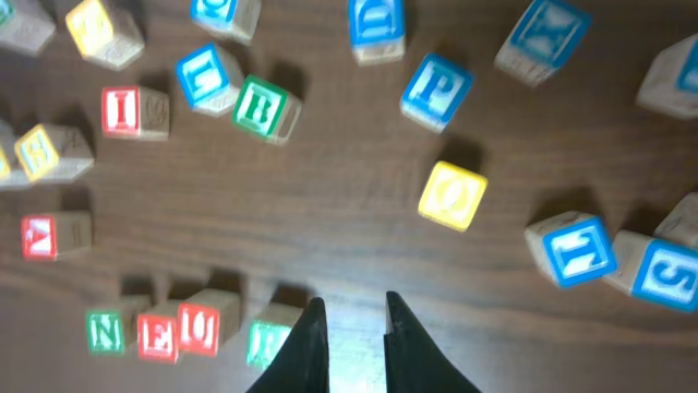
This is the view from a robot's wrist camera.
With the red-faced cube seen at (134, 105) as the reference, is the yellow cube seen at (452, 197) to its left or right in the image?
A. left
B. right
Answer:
B. right
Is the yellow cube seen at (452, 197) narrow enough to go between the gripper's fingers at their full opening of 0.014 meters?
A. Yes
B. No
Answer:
B. No
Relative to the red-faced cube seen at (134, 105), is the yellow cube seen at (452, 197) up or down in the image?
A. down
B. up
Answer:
A. down
